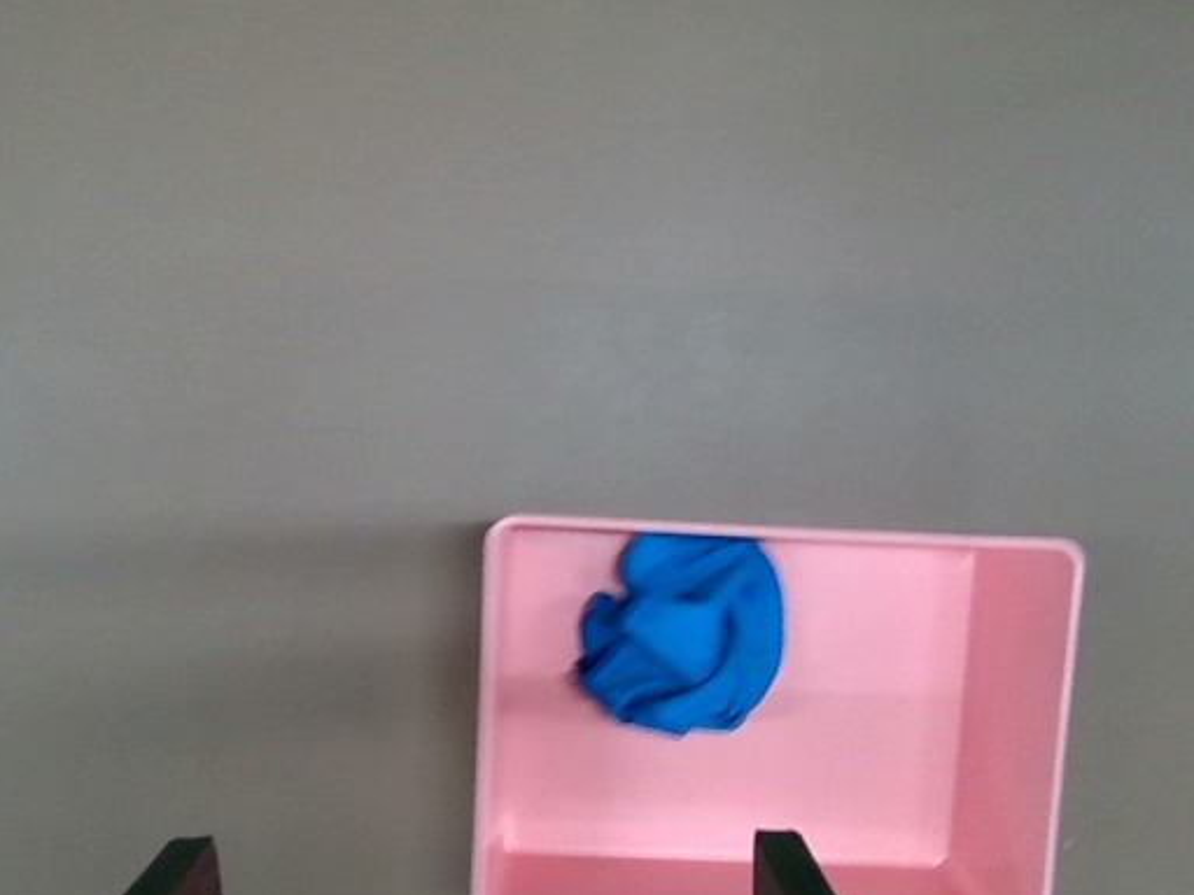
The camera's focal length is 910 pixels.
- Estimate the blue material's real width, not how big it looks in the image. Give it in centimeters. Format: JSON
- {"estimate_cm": 12.8}
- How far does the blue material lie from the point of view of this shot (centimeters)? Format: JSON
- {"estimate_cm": 54.7}
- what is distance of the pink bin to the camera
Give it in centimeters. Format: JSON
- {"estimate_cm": 59.6}
